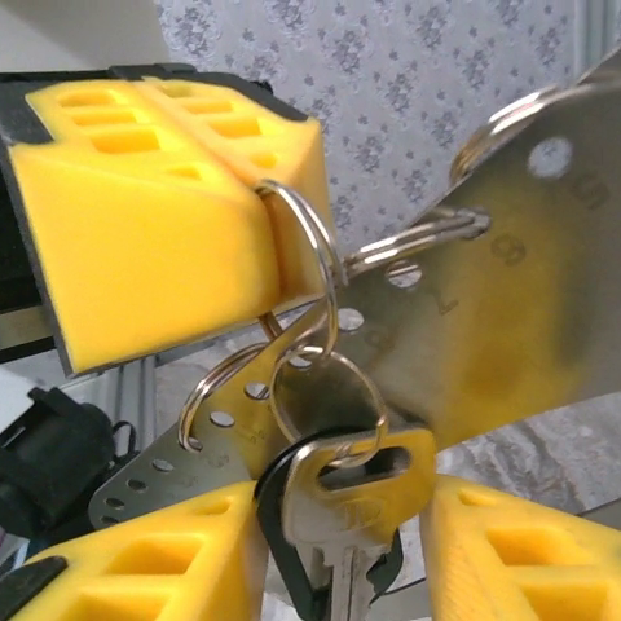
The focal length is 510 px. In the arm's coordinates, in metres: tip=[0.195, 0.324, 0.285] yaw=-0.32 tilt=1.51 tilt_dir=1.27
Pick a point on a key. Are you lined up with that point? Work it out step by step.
Key: at (351, 498)
Spot straight below the gripper: (345, 502)
Offset right in the picture ≈ 0.002 m
Offset up in the picture ≈ -0.007 m
Picture right, in the arm's axes = (cos(yaw), sin(yaw)) = (cos(-0.32), sin(-0.32)) = (0.949, -0.315)
Picture up, in the arm's axes = (-sin(yaw), cos(yaw)) = (0.315, 0.949)
Move = offset right * picture right + offset up * picture up = 0.002 * (0.949, -0.315) + (-0.007) * (0.315, 0.949) = (0.000, -0.007) m
Goal = tip + move = (0.195, 0.324) + (0.000, -0.007) = (0.195, 0.317) m
Length of the move = sqrt(0.000^2 + (-0.007)^2) = 0.007 m
Lined up (within 0.02 m)? 0.007 < 0.02, so yes
